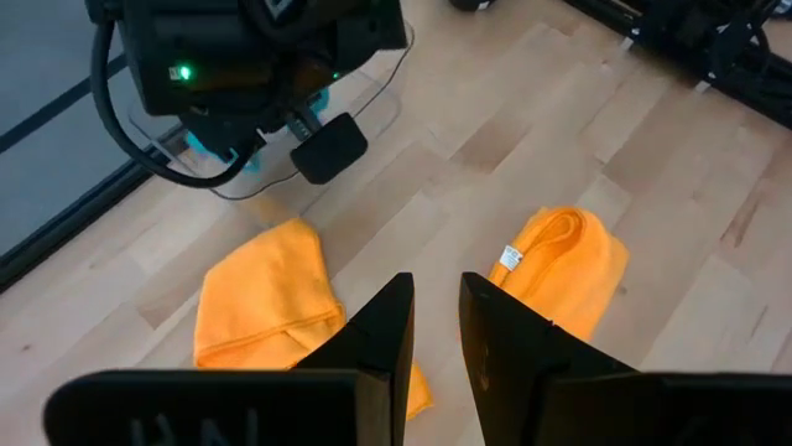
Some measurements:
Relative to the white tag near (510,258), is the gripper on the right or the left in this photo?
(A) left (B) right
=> (A)
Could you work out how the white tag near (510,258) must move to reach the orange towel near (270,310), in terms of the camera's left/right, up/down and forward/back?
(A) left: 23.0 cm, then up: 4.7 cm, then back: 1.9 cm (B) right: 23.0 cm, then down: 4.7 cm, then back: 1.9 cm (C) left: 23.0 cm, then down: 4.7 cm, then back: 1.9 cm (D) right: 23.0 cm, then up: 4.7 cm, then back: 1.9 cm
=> (C)
